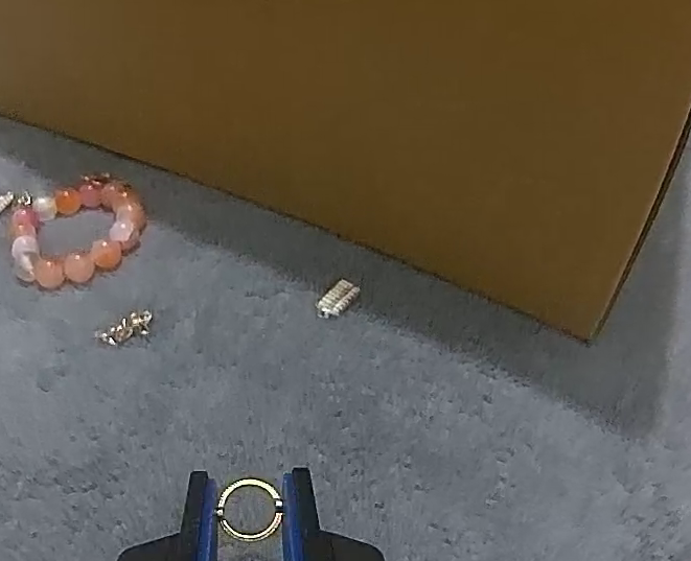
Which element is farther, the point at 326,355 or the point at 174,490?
the point at 326,355

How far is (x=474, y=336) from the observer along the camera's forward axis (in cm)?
18.7

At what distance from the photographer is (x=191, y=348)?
6.91 inches

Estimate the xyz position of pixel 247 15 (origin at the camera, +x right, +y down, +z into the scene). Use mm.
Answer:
(-26, -77, 174)

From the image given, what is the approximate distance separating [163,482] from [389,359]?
70 millimetres

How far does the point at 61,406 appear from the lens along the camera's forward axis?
0.156 m

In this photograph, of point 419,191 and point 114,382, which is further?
point 419,191

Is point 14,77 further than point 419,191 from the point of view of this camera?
Yes

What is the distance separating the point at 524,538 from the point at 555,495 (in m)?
0.016

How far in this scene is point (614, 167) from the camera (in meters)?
0.151

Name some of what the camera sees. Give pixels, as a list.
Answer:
- gold ring (249, 509)

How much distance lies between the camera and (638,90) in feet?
0.443

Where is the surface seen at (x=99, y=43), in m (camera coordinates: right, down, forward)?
(-0.086, -0.088, 0.211)

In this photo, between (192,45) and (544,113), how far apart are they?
110 millimetres

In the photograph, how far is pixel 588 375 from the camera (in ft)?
0.591

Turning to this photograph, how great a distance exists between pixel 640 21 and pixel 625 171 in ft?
0.129

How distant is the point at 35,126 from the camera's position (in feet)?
0.867

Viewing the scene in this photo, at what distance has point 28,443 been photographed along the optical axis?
147 mm
